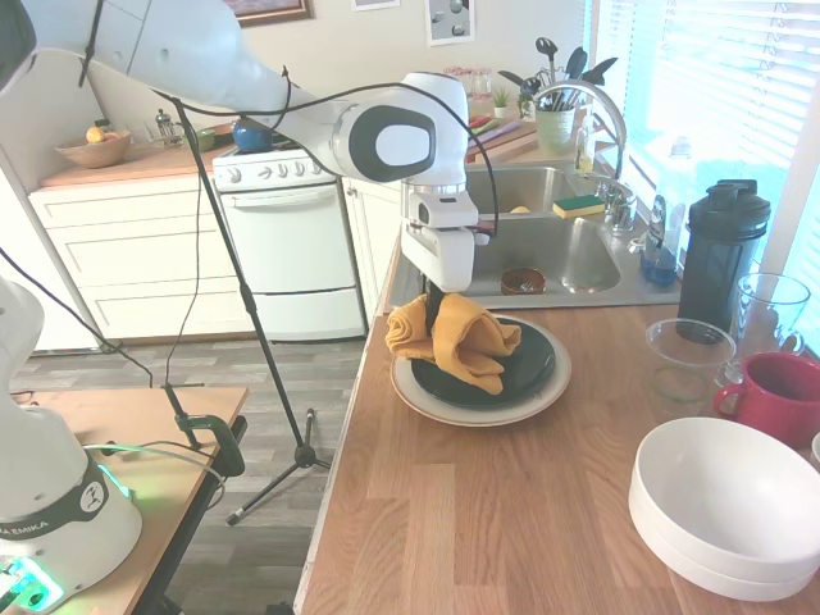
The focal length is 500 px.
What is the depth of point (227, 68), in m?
0.481
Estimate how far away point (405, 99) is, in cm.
58.7
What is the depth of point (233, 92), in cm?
53.1
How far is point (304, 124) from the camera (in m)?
0.639
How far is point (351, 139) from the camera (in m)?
0.566
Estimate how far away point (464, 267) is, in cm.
62.4
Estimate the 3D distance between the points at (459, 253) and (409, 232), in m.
0.160
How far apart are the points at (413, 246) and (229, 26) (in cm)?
36.8
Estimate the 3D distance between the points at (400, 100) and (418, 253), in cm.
21.4
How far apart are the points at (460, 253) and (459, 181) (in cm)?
10.0
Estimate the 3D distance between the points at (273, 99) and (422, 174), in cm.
19.9
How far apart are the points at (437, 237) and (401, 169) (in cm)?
9.1
